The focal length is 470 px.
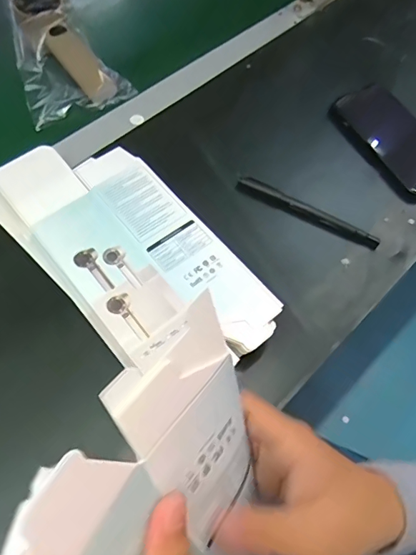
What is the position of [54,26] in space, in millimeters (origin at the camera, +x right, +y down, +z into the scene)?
(-172, -282, 527)

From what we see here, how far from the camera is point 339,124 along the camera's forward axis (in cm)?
52.1

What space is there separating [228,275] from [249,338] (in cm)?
5.5

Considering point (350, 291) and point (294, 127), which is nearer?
point (350, 291)

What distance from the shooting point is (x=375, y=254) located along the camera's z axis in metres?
0.446

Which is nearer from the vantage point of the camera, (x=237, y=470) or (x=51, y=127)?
(x=237, y=470)

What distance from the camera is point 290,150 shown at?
51.6 centimetres

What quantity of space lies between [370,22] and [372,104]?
0.783 ft

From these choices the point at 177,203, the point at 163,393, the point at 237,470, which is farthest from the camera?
the point at 177,203

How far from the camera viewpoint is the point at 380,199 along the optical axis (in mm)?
477

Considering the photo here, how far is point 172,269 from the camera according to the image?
389 mm

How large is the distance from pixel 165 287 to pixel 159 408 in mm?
208

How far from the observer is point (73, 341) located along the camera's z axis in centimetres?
39.5

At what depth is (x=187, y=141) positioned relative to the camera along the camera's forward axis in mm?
491

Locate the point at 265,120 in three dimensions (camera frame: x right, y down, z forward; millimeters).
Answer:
(67, -182, 542)

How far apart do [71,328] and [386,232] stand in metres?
0.306

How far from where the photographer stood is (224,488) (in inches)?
9.50

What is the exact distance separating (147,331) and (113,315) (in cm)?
3.1

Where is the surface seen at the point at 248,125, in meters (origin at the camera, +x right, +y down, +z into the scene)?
(0.047, -0.175, 0.539)

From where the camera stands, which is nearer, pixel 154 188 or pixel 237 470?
pixel 237 470

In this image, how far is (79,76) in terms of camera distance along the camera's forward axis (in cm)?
52.1

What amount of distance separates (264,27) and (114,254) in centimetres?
39.3

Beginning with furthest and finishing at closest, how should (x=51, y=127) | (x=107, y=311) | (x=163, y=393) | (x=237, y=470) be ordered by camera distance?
(x=51, y=127), (x=107, y=311), (x=237, y=470), (x=163, y=393)
